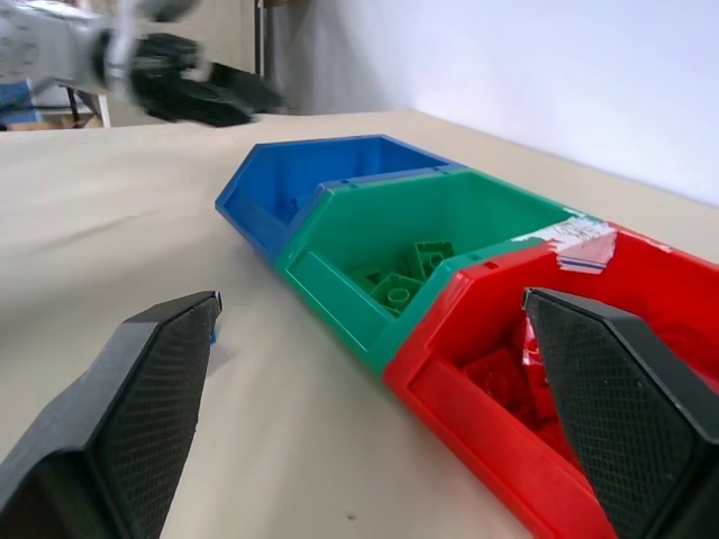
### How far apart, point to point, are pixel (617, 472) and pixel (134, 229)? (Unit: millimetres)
~401 millimetres

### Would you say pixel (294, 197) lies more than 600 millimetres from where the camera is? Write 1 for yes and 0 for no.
0

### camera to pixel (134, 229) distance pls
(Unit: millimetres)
~388 millimetres

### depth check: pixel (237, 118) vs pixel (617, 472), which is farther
Pixel (237, 118)

